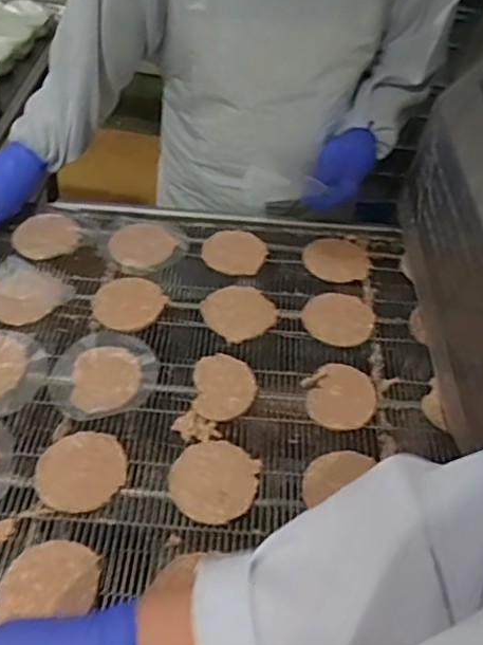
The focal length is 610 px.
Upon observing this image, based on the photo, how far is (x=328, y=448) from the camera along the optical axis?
0.645m

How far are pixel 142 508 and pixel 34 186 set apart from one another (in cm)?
49.9

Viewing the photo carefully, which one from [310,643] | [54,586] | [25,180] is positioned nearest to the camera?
[310,643]

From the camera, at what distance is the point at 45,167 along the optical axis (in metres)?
0.886

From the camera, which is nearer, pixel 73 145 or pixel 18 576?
pixel 18 576

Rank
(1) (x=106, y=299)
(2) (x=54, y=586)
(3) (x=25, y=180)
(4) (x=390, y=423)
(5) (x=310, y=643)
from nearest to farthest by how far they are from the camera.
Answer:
1. (5) (x=310, y=643)
2. (2) (x=54, y=586)
3. (4) (x=390, y=423)
4. (1) (x=106, y=299)
5. (3) (x=25, y=180)

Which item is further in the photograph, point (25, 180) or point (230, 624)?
point (25, 180)

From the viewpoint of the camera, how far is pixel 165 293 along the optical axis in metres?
0.789

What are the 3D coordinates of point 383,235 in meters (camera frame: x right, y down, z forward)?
(0.208, -0.128, 0.893)

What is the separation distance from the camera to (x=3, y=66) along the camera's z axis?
1576 mm

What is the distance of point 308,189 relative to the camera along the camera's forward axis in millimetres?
835

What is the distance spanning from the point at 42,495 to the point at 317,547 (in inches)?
12.87

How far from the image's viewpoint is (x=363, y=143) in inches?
34.59

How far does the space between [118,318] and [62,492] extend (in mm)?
231

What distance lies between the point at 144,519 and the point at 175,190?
0.618 metres

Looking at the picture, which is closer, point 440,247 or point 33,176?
point 440,247

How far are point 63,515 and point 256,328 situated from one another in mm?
307

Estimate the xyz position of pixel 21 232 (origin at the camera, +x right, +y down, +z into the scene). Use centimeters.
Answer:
(-30.9, -12.7, 85.4)

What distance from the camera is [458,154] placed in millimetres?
690

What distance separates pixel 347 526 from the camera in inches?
14.79

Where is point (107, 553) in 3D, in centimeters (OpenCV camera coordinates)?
(-12.4, 21.4, 56.8)

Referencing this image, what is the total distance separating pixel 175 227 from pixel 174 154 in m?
0.210

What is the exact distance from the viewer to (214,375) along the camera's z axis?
699 mm
